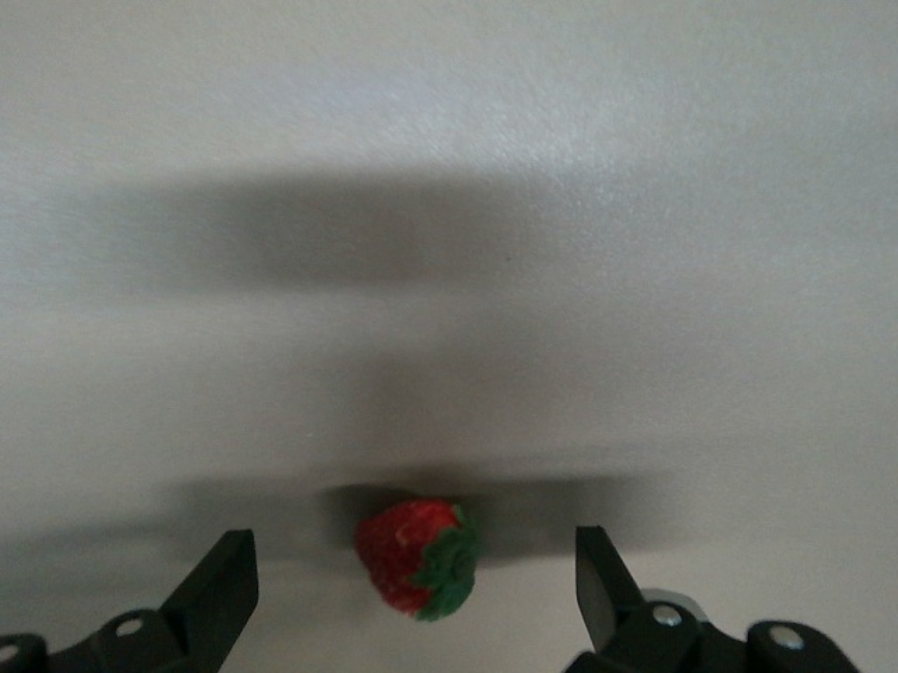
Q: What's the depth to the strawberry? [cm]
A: 14.7 centimeters, roughly.
